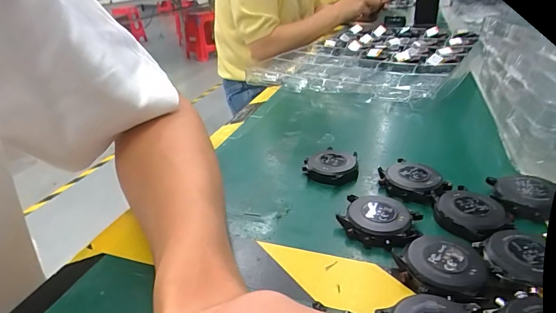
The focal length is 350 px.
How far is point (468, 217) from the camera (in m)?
0.24
